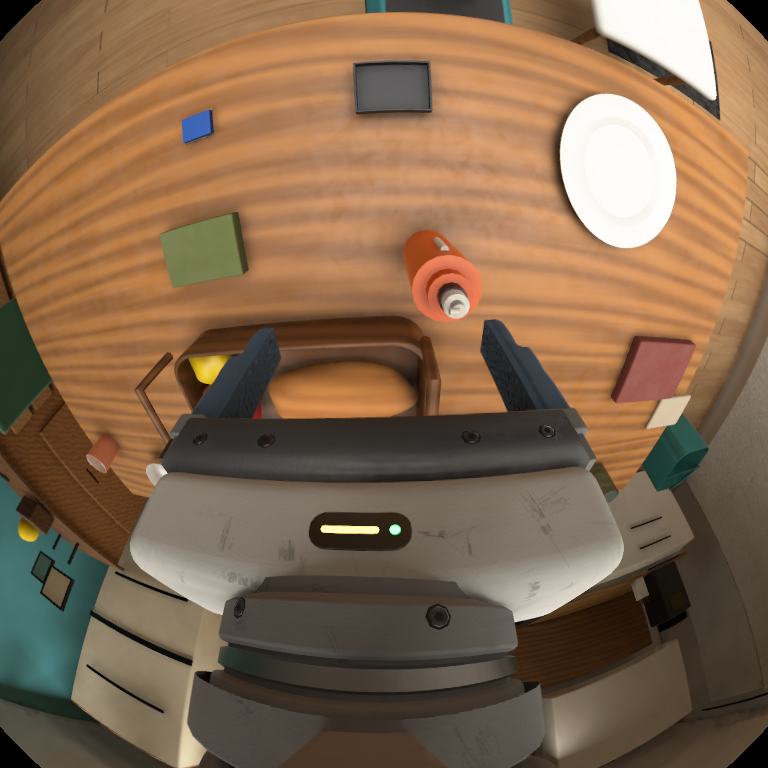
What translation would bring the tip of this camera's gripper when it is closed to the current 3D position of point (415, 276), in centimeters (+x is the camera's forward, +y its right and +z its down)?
(10.9, 3.2, -7.4)

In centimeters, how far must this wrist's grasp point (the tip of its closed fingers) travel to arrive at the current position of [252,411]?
7.4

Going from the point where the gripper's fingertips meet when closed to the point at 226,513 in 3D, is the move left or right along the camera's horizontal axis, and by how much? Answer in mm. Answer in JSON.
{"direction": "left", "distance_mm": 30}

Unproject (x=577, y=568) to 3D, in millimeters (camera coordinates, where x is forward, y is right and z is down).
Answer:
(43, 36, 34)

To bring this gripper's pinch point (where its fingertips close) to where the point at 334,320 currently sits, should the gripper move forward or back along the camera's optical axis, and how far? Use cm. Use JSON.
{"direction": "forward", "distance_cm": 30.7}

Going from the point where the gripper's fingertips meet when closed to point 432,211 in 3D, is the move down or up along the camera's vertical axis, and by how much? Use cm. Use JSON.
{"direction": "up", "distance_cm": 21.5}

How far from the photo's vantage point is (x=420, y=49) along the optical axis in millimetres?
233

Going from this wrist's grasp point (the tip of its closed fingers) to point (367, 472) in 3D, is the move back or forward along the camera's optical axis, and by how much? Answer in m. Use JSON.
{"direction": "back", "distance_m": 0.097}

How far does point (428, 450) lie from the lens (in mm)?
69

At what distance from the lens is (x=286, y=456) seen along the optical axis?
69mm

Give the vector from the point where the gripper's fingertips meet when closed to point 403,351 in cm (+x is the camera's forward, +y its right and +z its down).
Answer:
(34.7, 3.5, -2.9)

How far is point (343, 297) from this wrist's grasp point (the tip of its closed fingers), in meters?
0.323

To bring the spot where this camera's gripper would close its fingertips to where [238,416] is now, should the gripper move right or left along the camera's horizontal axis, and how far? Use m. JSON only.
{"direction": "left", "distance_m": 0.055}

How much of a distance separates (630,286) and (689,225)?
20.7 centimetres

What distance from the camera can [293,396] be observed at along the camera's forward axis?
18.85 inches

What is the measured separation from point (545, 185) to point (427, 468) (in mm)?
471

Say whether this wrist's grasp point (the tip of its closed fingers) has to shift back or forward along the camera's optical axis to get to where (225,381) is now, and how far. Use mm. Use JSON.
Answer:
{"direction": "back", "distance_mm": 45}

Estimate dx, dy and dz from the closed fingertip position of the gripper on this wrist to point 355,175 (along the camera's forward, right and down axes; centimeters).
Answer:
(18.9, -3.5, -25.6)

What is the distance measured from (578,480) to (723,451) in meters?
3.036

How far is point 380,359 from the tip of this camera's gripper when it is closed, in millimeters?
357
